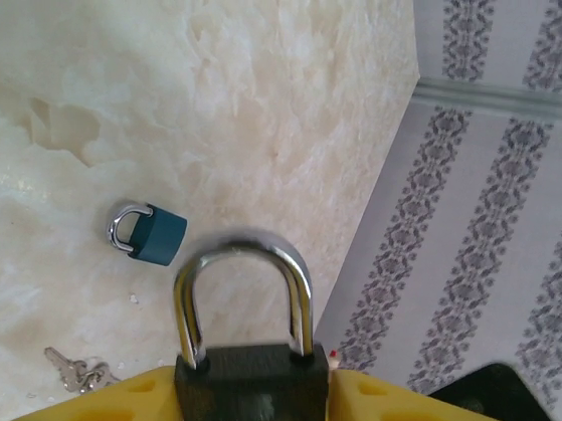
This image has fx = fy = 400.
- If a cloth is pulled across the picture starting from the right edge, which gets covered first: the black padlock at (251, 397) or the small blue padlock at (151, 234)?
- the black padlock
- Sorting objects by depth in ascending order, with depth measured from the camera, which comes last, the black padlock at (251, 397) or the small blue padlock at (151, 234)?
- the small blue padlock
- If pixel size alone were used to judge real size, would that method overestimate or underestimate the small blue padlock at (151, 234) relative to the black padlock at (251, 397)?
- underestimate
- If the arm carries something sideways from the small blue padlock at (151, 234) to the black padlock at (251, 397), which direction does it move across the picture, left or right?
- right
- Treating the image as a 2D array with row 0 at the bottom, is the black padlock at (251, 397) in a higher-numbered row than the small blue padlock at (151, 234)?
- no
